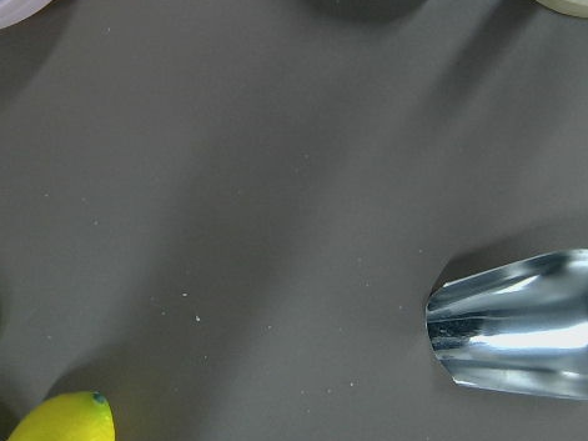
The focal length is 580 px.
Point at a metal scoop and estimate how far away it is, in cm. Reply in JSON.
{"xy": [568, 324], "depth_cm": 38.2}
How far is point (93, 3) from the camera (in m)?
0.42
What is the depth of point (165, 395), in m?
0.41
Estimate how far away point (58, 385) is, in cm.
40.9
